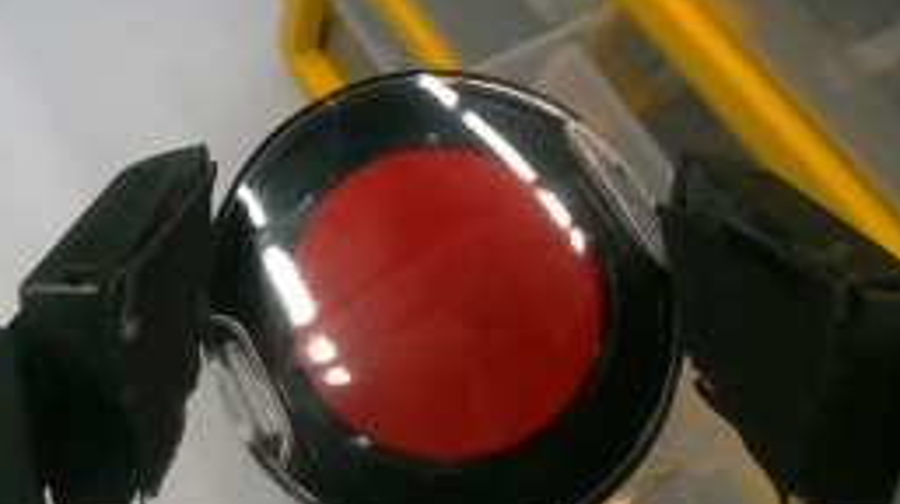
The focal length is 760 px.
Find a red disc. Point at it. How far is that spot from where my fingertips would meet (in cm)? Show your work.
Where the fingertips would meet: pixel (423, 204), depth ≈ 11.2 cm
Red disc: pixel (450, 323), depth ≈ 8.2 cm
Ahead = object depth - fingertip depth = 8.2 - 11.2 = -3.0 cm
Right of the fingertips ≈ 0.1 cm
Down from the fingertips ≈ 1.1 cm
Total distance = sqrt(ahead^2 + right^2 + down^2) = sqrt((-3.0)^2 + 0.1^2 + 1.1^2) = 3.2 cm
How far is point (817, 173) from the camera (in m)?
0.172
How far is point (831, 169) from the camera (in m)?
0.172
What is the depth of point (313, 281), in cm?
8.4
